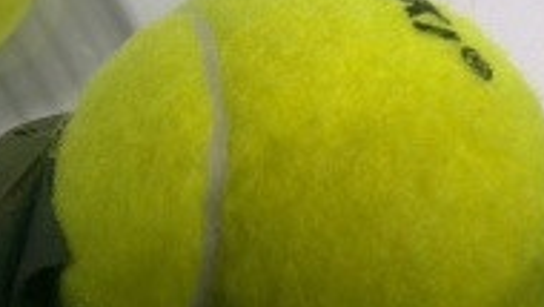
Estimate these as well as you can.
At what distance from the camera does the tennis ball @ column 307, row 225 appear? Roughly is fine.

Somewhere near 7 cm.

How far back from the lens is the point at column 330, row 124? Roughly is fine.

Roughly 7 cm from the viewpoint.

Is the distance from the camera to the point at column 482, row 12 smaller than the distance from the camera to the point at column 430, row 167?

no

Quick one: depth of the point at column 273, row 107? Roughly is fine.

Depth: 7 cm.

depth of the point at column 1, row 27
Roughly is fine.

Somewhere near 14 cm.

